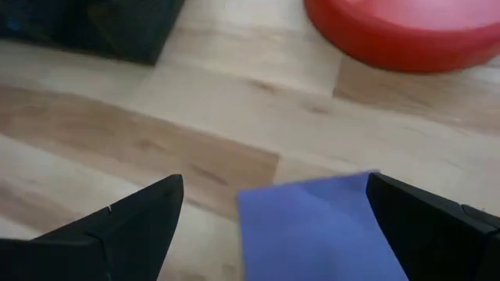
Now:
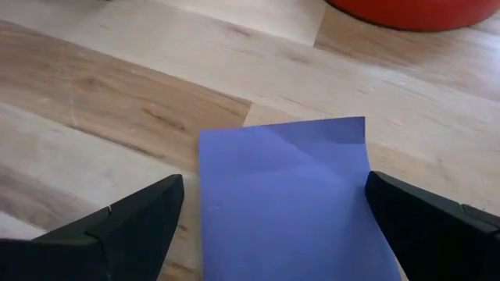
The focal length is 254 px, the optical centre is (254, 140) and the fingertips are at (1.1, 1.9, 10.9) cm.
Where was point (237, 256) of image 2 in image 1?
out of view
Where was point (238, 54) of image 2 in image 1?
[266, 109]
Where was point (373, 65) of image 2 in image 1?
[388, 112]
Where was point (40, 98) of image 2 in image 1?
[107, 159]
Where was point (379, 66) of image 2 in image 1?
[394, 112]
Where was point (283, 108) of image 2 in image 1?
[308, 159]
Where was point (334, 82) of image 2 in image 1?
[353, 130]
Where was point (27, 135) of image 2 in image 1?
[101, 191]
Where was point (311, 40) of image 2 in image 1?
[329, 91]
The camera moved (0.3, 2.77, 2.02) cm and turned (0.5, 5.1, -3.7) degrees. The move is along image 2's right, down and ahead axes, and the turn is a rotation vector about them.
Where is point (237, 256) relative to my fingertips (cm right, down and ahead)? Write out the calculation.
Match in image 1: out of view, so can't triangulate
Depth ≈ 9.9 cm
Right of the camera = (x − centre x) × depth ÷ focal length = (237 − 254) × 9.9 ÷ 254 = -0.7 cm
Down from the camera = (y − centre y) × depth ÷ focal length = (256 − 140) × 9.9 ÷ 254 = 4.5 cm
From the fingertips = (right, down, depth) − fingertips = (-0.7, 4.5, 9.9) − (1.1, 1.9, 10.9) = (-1.8, 2.6, -1.0) cm
Would the fingertips close on that exact spot? no
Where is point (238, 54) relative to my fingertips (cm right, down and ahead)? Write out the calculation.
Match in image 1: (266, 109)
Lens distortion: small
Corrected for the turn = (266, 109) rotated by (-0.5, -5.1, 3.7) degrees = (245, 111)
Disparity in y = 111 − 54 = 57 px
Pixels from centre = 111 − 140 = -29 px
Depth = (focal length × move down − pixels from centre × move ahead) ÷ disparity = (254 × 2.77 − (-29) × 2.02) ÷ 57 = (703.58 − (-58.58)) ÷ 57 = 762.16 ÷ 57 = 13.4 cm
Right of the camera = (x − centre x) × depth ÷ focal length = (238 − 254) × 13.4 ÷ 254 = -0.8 cm
Down from the camera = (y − centre y) × depth ÷ focal length = (54 − 140) × 13.4 ÷ 254 = -4.5 cm
From the fingertips = (right, down, depth) − fingertips = (-0.8, -4.5, 13.4) − (1.1, 1.9, 10.9) = (-1.9, -6.4, 2.5) cm
Would the fingertips close on that exact spot? no
